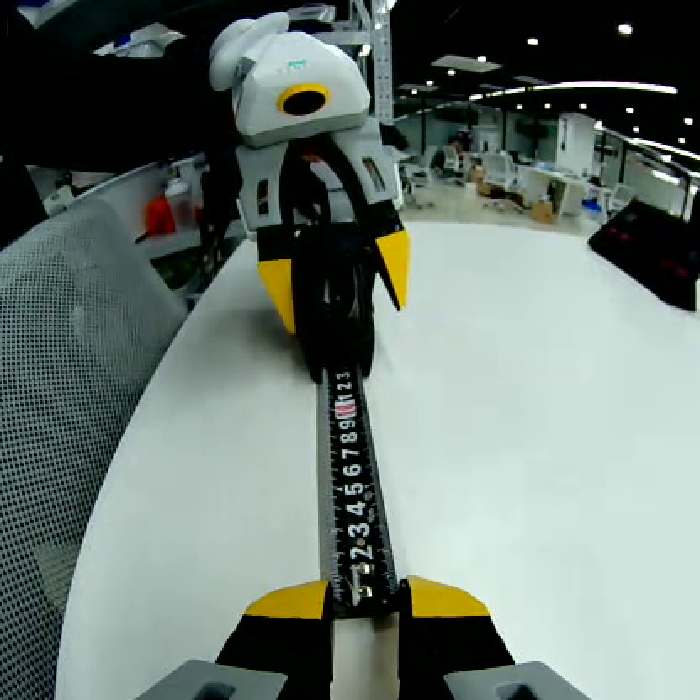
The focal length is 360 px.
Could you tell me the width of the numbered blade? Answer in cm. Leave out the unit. 2.5
